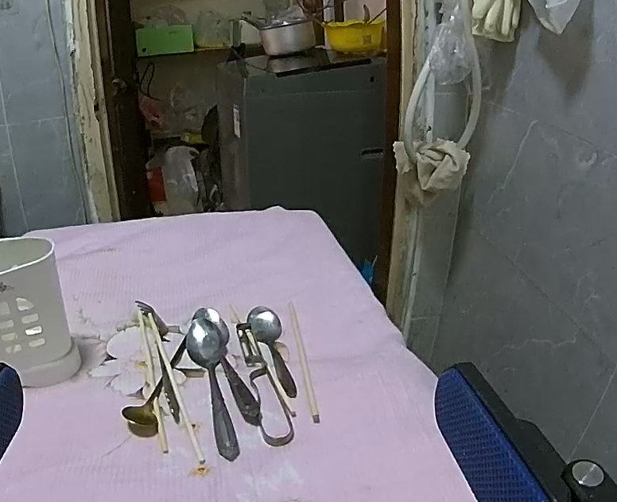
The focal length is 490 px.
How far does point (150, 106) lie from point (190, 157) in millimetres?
291

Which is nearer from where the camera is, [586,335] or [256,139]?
[586,335]

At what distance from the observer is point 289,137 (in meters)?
1.376

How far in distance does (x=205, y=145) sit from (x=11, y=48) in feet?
3.863

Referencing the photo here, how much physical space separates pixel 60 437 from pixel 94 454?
0.122 feet

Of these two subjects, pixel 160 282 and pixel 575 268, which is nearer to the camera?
pixel 160 282

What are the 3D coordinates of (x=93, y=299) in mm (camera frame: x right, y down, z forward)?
(-243, 58, 519)

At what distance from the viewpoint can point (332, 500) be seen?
12.25 inches

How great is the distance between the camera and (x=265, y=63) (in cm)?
154.5

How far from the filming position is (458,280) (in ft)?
3.923

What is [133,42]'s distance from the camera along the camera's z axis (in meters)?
1.752

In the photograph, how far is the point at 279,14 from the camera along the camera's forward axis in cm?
198.8

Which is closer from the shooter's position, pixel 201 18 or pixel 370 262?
pixel 370 262

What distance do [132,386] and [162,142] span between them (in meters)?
1.767

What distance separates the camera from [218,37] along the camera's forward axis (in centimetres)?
202.4

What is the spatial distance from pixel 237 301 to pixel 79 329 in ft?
0.580

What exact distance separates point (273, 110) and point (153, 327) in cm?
98.6

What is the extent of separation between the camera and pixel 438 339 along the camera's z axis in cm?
132.6

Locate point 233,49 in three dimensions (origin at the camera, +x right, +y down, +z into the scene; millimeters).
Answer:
(-311, -886, 2012)

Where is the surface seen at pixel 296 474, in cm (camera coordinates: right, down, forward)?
(-0.3, 16.2, 33.1)

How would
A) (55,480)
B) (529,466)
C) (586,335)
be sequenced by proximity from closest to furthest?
1. (529,466)
2. (55,480)
3. (586,335)

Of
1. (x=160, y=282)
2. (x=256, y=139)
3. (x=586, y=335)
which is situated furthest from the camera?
(x=256, y=139)

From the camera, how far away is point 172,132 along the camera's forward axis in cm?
202.0
